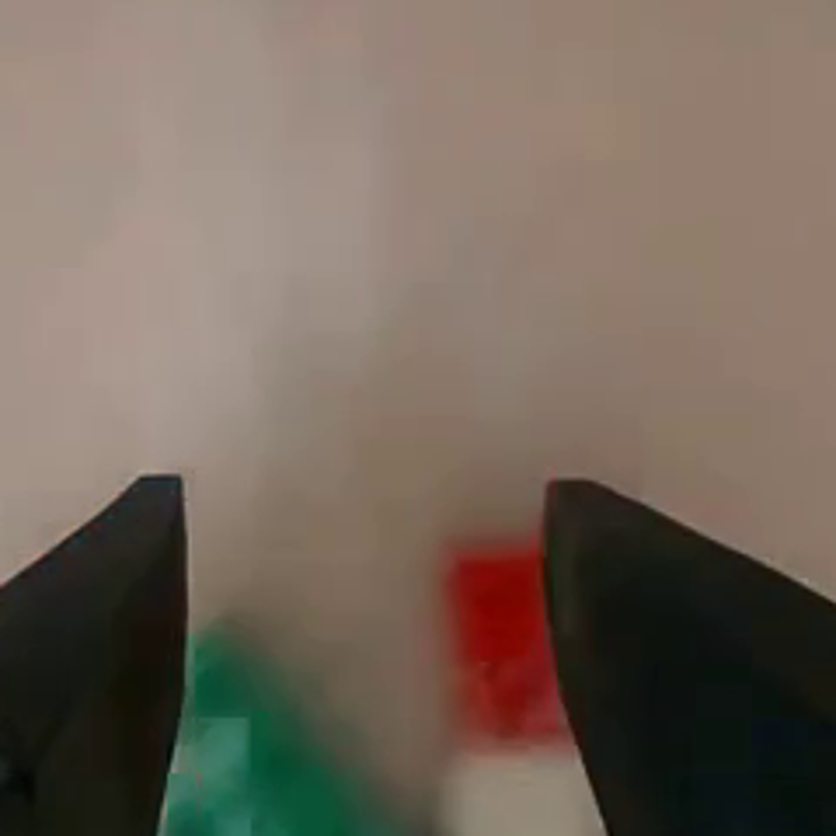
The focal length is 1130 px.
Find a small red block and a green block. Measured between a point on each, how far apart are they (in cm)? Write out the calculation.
Small red block: pixel (503, 653), depth: about 18.6 cm
Green block: pixel (269, 813), depth: about 18.1 cm
Offset in the image plane: about 4.6 cm
Depth offset = 18.6 - 18.1 = 0.5 cm
Distance = sqrt(offset in the image plane^2 + depth offset^2) = sqrt(4.6^2 + 0.5^2) = 4.6 cm
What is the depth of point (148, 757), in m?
0.089
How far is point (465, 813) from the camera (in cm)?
18.7
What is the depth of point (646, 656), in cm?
8.2
